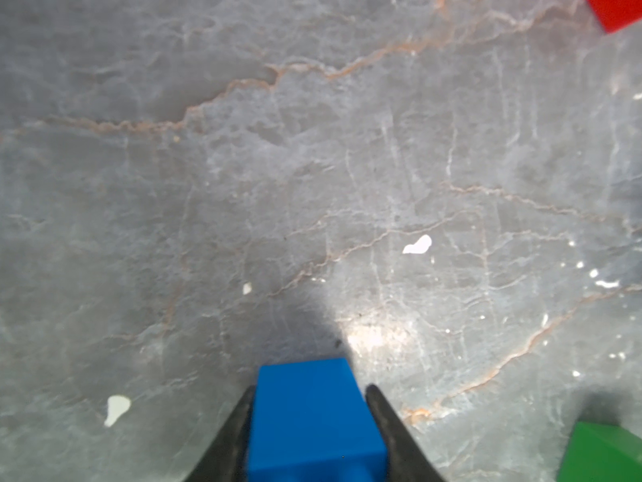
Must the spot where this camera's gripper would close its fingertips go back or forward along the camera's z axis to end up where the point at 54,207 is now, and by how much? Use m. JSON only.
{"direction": "back", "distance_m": 0.020}

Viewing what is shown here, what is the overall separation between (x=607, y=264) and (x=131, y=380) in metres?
0.198

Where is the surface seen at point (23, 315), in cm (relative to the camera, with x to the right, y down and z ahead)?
(-8.8, 2.1, 7.6)

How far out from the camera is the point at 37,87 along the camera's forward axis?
2.77 inches

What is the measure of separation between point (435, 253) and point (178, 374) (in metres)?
0.101

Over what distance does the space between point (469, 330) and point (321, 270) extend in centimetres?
6.8

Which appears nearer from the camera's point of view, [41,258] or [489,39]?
[41,258]

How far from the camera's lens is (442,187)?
102 mm

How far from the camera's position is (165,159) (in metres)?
0.080

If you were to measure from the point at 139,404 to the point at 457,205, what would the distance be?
0.130 m

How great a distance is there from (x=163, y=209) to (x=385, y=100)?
80 mm

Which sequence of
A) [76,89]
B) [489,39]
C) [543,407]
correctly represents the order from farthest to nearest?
[543,407], [489,39], [76,89]

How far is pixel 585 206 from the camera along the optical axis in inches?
4.69

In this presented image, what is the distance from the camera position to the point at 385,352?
0.347 feet

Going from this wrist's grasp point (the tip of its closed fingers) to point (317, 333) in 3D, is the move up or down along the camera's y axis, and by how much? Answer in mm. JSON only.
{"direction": "up", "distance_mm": 20}

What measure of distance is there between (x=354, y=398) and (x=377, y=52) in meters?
0.103

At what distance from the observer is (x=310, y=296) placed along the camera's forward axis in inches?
3.77

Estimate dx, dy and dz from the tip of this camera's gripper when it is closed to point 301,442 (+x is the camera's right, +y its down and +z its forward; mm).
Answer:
(-1, -6, -30)

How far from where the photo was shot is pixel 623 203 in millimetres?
124

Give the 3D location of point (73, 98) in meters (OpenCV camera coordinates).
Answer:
(-0.069, -0.037, 0.073)

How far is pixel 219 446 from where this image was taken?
0.064m

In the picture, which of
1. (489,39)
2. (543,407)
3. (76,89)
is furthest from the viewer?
(543,407)

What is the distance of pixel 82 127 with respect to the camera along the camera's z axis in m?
0.074

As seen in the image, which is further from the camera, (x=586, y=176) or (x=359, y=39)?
(x=586, y=176)

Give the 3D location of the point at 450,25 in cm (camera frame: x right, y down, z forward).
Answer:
(4.4, -6.9, 9.5)

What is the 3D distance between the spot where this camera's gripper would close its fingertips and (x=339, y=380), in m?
0.015
